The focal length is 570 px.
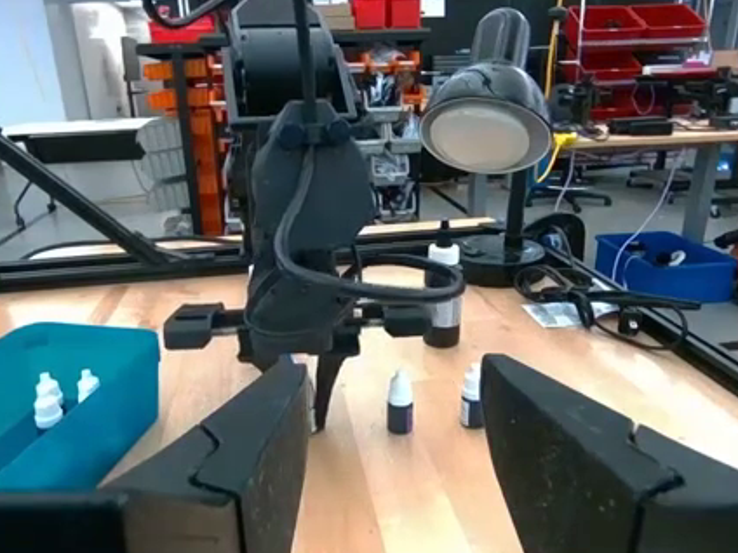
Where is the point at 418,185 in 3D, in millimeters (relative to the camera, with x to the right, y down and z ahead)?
(213, -402, 2493)

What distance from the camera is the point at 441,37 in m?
3.391

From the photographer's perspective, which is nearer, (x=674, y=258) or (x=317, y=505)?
(x=317, y=505)

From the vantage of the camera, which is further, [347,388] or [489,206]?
[489,206]

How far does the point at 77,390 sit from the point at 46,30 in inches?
160.11

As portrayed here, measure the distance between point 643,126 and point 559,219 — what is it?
181.4cm

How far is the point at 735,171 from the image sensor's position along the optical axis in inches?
122.13

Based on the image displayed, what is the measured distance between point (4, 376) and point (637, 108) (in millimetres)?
3265

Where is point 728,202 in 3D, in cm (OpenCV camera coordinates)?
(205.6, -42.5, 330.7)

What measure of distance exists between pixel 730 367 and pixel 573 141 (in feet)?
5.765

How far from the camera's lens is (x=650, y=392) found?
463 mm

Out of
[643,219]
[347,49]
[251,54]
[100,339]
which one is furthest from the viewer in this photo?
[643,219]

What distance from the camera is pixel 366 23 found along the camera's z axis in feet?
7.423

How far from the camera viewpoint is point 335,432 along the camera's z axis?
41.9 centimetres

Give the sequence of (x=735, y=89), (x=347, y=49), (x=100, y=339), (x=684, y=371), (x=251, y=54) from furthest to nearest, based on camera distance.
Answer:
(x=735, y=89) → (x=347, y=49) → (x=684, y=371) → (x=100, y=339) → (x=251, y=54)

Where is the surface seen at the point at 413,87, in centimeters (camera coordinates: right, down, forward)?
(18.2, -79.2, 237.4)

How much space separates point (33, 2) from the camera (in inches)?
138.56

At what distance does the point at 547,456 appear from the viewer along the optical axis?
0.080 metres

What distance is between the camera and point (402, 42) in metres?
2.280

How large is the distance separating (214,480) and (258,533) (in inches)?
0.42

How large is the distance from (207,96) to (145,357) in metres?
2.237

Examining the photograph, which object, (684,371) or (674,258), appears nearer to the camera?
(684,371)

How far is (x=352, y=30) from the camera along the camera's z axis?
7.330 ft
